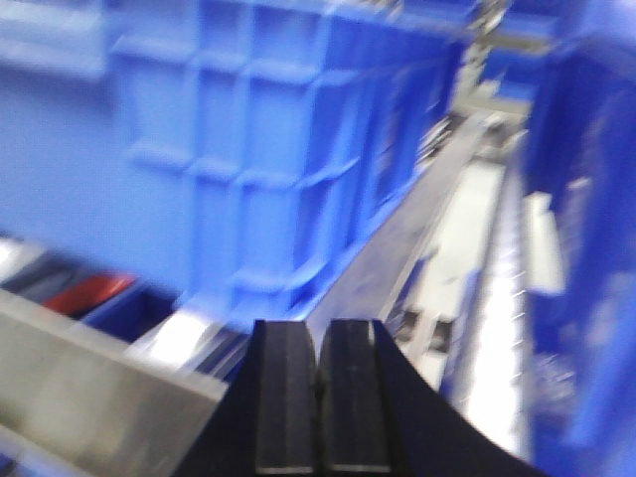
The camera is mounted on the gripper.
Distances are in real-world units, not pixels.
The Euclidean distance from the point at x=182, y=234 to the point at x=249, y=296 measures 5 cm.
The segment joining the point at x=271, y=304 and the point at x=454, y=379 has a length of 12 cm.
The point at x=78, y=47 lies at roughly 23 cm from the camera.
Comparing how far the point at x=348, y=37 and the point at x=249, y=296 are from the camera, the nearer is the point at x=348, y=37.
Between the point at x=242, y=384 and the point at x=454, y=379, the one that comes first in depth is the point at x=242, y=384.
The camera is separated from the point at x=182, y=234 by 27 cm.
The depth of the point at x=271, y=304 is 27 cm.
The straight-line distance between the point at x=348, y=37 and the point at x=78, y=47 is 13 cm.
